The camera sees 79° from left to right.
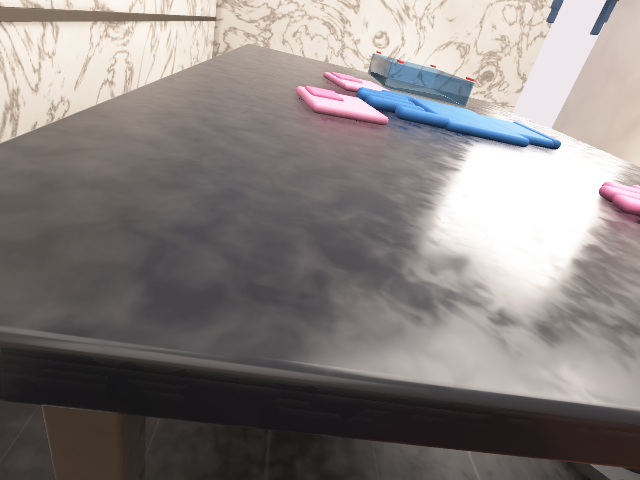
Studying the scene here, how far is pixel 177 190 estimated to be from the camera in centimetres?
32.6

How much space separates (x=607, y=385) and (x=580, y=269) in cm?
17.2

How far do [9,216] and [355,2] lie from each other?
3.159m

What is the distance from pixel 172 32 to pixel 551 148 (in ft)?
6.120

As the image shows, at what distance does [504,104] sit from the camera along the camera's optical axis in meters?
3.240

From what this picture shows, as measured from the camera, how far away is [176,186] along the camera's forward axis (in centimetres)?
33.2

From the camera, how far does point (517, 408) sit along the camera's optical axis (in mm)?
205

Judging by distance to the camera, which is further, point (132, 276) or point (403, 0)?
point (403, 0)

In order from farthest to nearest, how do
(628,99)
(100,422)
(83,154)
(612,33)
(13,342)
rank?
1. (612,33)
2. (628,99)
3. (83,154)
4. (100,422)
5. (13,342)

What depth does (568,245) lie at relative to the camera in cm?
42.0

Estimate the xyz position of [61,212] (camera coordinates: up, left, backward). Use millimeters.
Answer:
(19, 174, -260)

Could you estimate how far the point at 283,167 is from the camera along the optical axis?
1.423ft

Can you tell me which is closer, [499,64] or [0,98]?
[0,98]

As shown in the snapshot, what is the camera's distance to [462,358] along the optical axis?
0.222 meters

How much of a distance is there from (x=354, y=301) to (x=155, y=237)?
139mm

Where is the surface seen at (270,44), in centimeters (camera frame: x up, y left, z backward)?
(150.0, 38.0, -295.9)

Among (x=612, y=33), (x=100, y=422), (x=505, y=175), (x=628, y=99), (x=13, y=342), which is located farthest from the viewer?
(x=612, y=33)

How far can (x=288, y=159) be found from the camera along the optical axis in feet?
1.516

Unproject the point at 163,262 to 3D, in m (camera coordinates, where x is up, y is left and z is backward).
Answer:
(-0.014, 0.096, -0.237)

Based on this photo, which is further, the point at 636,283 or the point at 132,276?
the point at 636,283

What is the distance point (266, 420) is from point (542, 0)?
12.073 ft

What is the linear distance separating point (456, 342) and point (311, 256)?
11.3 cm

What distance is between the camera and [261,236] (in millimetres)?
291
